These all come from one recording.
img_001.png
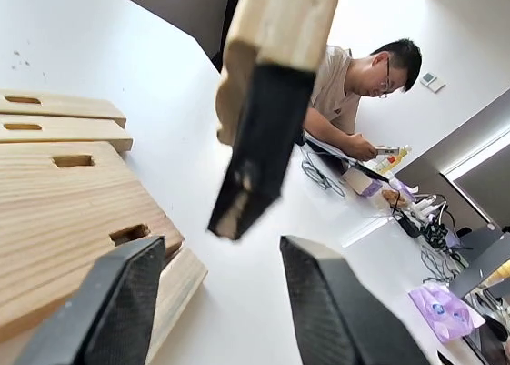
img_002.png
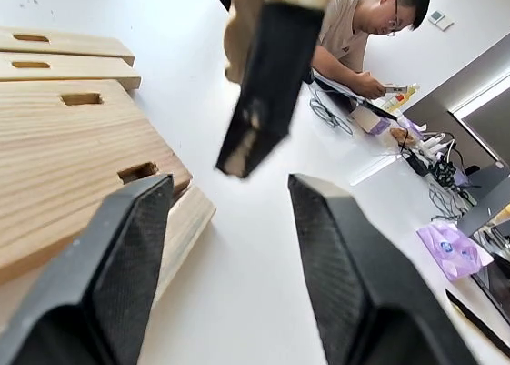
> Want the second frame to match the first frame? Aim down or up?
up
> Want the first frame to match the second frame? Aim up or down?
down
